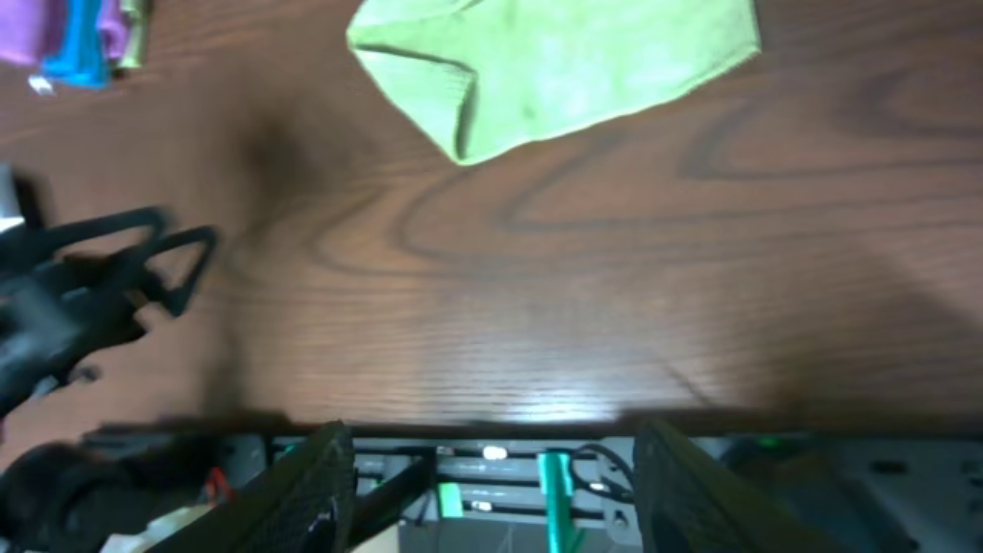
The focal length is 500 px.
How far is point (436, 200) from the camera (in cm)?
40.5
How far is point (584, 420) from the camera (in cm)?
35.8
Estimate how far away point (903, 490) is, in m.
0.26
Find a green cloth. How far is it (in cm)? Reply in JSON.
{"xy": [507, 71], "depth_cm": 38.0}
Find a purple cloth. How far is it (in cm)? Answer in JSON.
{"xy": [114, 25], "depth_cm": 52.3}
